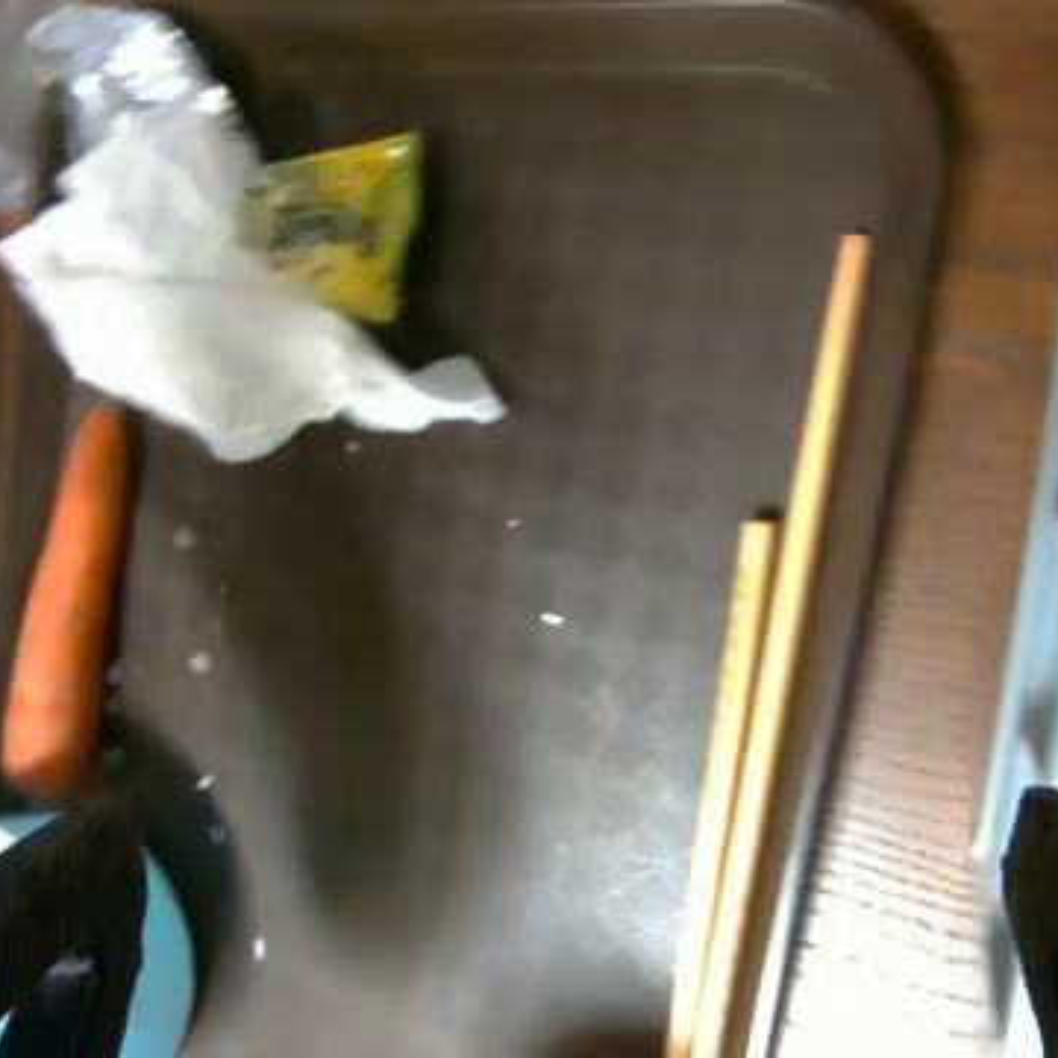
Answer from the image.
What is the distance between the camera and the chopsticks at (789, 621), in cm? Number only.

23.7

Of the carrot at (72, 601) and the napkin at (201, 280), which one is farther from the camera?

carrot

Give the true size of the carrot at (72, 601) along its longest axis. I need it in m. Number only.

0.136

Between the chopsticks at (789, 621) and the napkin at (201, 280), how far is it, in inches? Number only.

7.4

